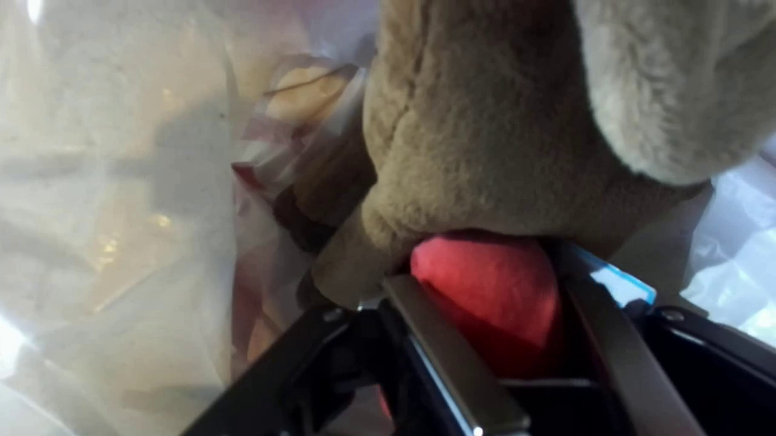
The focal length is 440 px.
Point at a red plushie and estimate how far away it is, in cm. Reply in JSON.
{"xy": [496, 297], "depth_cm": 10.9}
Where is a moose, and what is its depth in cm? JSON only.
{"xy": [496, 127], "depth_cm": 9.2}
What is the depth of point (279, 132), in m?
0.173
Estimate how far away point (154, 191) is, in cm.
13.7
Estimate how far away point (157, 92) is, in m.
0.134
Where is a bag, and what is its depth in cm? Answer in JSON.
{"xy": [121, 181], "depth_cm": 13.2}
